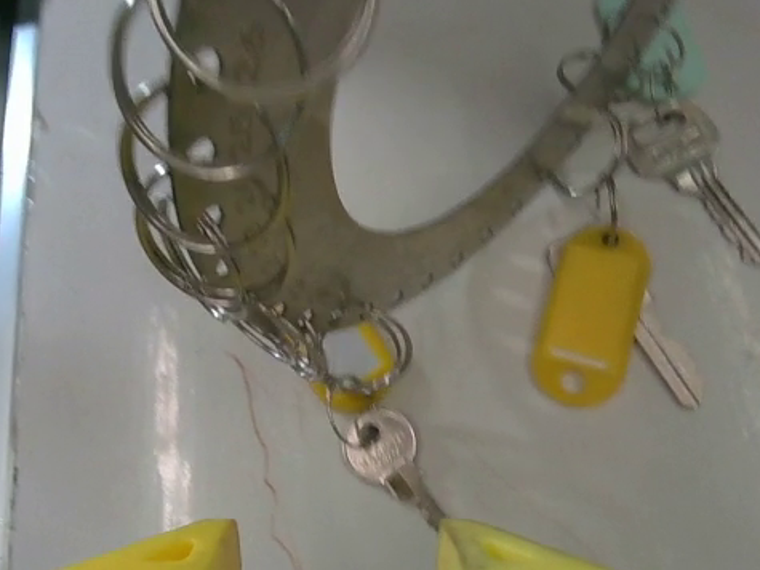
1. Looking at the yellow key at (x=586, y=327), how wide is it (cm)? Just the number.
2.1
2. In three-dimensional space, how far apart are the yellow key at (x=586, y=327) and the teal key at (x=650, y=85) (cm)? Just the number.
8.0
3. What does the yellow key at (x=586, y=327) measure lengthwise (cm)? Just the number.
4.8
